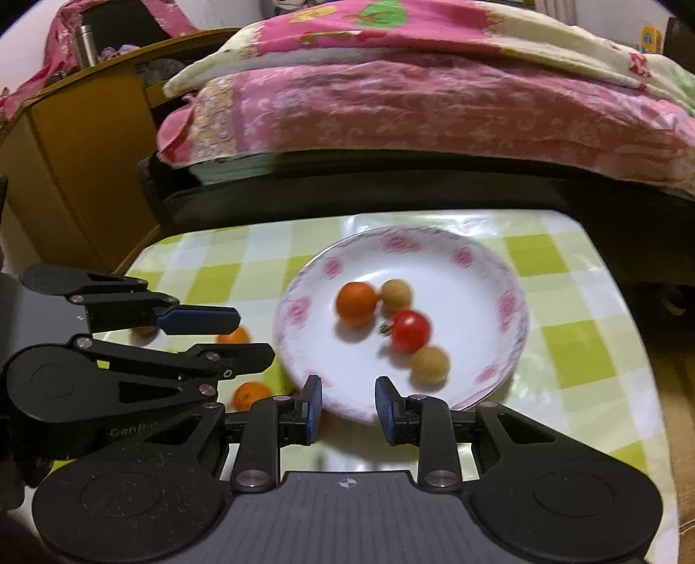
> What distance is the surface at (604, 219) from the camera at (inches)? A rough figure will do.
12 inches.
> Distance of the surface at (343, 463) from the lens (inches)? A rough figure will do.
The surface at (343, 463) sits about 7 inches away.
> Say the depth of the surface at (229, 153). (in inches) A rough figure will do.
Approximately 14 inches.
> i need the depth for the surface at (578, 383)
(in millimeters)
The depth is 186 millimeters.
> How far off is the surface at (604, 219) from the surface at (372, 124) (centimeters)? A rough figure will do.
30 centimeters or so.
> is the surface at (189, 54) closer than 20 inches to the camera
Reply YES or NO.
NO
